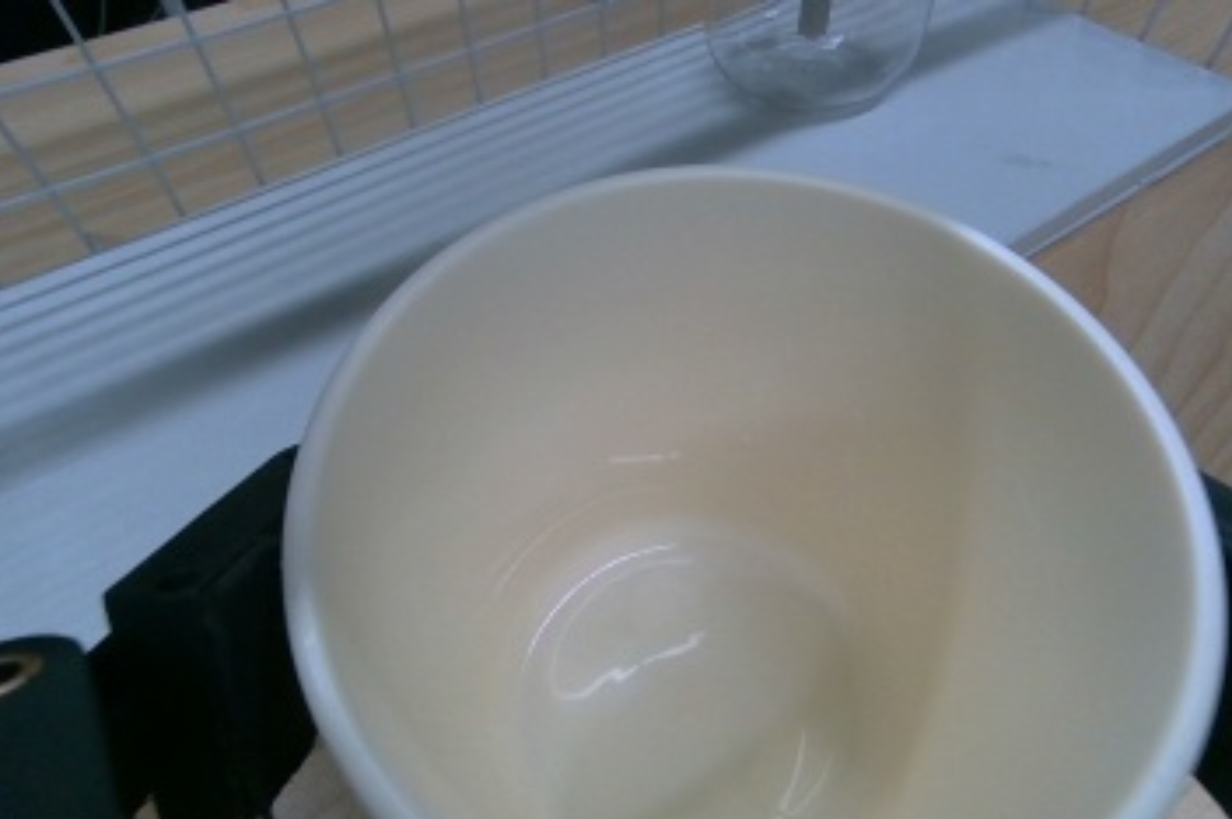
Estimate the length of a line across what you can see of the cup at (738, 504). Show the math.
Actual span ≈ 8.3 cm
Endpoints: (288, 504), (1205, 504)
Span in pixels = 1205 - 288 = 917 px
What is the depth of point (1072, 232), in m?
0.23
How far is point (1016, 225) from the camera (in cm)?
21.3
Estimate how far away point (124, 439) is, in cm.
17.5
